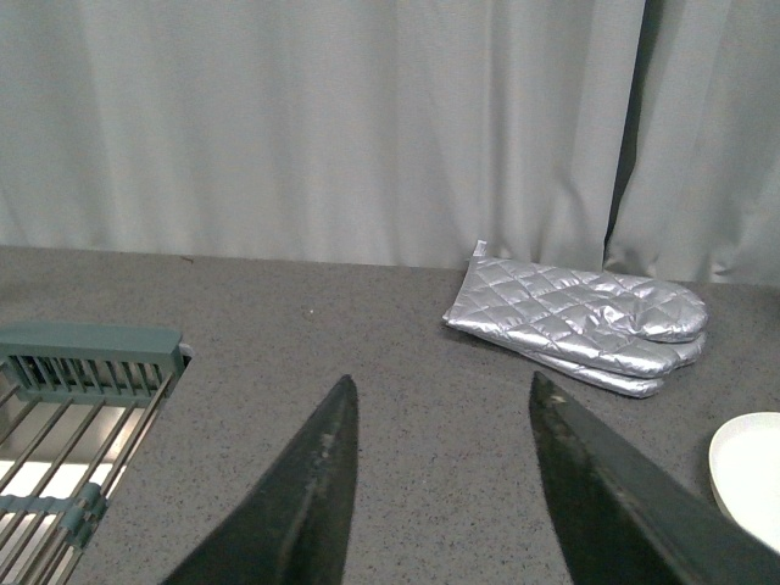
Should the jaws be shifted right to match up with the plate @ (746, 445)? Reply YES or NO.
YES.

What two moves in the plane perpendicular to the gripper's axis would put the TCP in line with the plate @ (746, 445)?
Shift 0.299 metres to the right and 0.251 metres down.

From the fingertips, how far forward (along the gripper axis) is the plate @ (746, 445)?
Something like 0.219 metres.

